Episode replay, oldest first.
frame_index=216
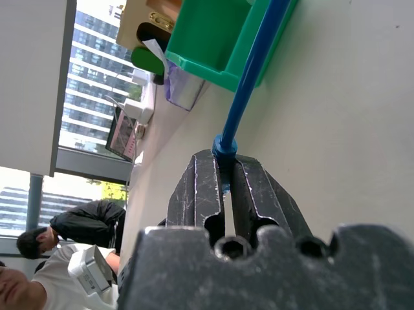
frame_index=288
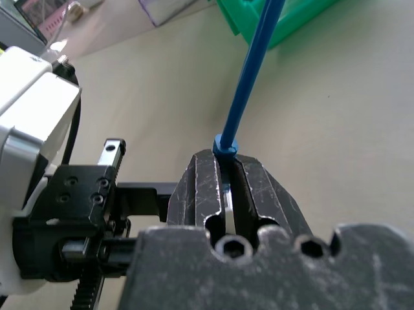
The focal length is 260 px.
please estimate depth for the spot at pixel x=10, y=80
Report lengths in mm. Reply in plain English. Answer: From where the picture was taken, the spot at pixel x=10, y=80 is about 85 millimetres away.
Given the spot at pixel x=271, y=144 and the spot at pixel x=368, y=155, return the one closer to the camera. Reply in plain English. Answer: From the camera's viewpoint, the closer of the spot at pixel x=271, y=144 and the spot at pixel x=368, y=155 is the spot at pixel x=368, y=155.
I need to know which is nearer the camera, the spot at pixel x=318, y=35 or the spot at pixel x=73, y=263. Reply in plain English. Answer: Weighing the spot at pixel x=318, y=35 against the spot at pixel x=73, y=263 for camera distance, the nearer is the spot at pixel x=73, y=263.
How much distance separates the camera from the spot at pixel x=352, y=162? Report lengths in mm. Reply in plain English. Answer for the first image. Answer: The estimated depth of the spot at pixel x=352, y=162 from the camera is 145 millimetres.
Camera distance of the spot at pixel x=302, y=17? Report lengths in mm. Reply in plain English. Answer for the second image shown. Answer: From where the picture was taken, the spot at pixel x=302, y=17 is about 186 millimetres away.
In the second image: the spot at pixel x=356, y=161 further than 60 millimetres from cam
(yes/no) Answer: Yes
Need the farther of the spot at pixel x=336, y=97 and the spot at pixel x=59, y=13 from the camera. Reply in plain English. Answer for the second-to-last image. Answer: Ranking the spot at pixel x=336, y=97 and the spot at pixel x=59, y=13 by depth, the farther comes out as the spot at pixel x=59, y=13.
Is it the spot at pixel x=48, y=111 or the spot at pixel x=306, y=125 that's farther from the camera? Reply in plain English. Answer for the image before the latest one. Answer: Ranking the spot at pixel x=48, y=111 and the spot at pixel x=306, y=125 by depth, the farther comes out as the spot at pixel x=48, y=111.
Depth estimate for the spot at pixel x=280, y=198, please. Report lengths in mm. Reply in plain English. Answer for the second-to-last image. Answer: The estimated depth of the spot at pixel x=280, y=198 from the camera is 70 millimetres.
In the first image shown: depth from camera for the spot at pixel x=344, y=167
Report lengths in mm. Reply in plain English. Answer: The camera sees the spot at pixel x=344, y=167 at a depth of 149 millimetres.
